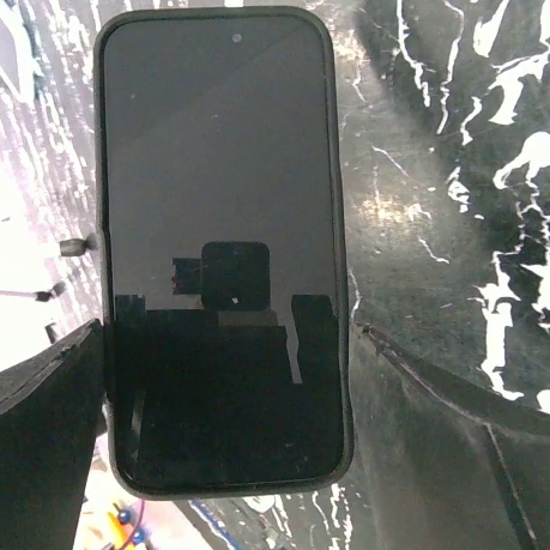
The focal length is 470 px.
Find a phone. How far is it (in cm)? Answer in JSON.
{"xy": [222, 195], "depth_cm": 12.8}
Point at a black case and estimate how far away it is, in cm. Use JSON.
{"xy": [331, 94], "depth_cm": 12.7}
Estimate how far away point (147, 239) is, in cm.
13.0
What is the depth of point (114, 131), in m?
0.128
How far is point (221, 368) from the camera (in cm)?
12.8
